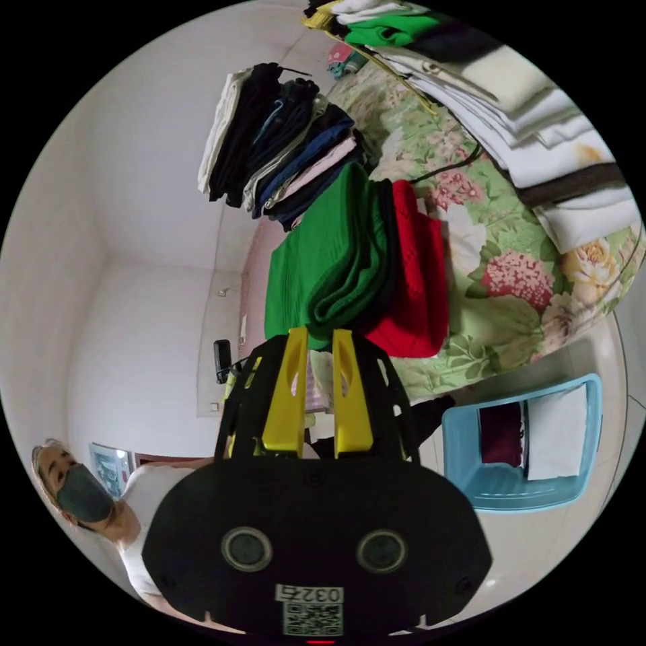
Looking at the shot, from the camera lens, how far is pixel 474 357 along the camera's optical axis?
17.6 cm

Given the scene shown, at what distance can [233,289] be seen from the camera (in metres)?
1.921

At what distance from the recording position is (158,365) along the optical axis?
134.4 cm

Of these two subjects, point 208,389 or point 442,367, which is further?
point 208,389

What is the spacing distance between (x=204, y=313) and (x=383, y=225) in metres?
1.964

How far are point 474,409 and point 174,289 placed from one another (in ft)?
8.007

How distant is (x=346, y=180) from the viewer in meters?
0.157

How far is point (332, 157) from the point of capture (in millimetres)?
295

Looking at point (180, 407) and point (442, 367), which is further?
point (180, 407)

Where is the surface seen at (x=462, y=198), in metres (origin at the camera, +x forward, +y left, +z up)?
(0.156, -0.170, 0.155)

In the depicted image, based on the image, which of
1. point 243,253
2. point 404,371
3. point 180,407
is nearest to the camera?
point 404,371

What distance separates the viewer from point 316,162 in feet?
1.033

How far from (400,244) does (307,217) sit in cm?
14.0

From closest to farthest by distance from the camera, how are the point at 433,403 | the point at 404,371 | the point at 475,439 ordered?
the point at 404,371 → the point at 475,439 → the point at 433,403

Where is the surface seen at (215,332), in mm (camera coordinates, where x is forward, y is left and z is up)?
(1689, 1013, -41)

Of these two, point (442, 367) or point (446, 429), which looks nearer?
point (442, 367)

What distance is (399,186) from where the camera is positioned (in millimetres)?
163

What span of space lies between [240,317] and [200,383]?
74.8 cm

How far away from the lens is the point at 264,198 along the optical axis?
15.40 inches

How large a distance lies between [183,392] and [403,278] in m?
1.875

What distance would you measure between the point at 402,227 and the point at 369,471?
0.188 metres

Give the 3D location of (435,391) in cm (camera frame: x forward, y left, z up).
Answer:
(22.4, -15.7, -8.6)

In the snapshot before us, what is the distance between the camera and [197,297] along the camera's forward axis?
1.725 meters
